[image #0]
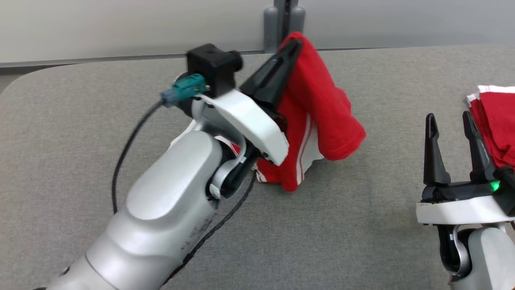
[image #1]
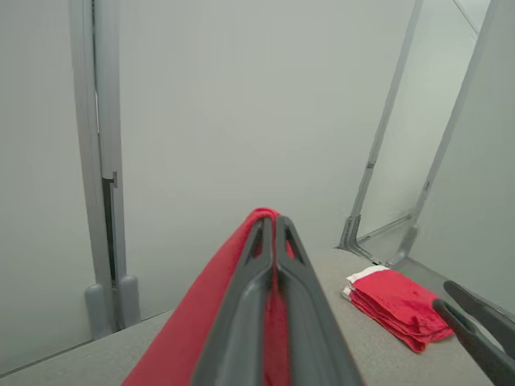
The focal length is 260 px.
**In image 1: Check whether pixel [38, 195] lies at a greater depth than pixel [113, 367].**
yes

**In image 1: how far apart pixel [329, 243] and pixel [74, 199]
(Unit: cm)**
They're about 98 cm apart.

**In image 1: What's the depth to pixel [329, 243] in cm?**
Close to 119 cm.

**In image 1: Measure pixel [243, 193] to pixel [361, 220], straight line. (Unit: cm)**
About 74 cm apart.

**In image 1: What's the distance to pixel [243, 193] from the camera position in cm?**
Its depth is about 77 cm.

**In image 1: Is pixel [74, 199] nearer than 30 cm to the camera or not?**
no

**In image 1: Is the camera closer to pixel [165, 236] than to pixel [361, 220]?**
yes

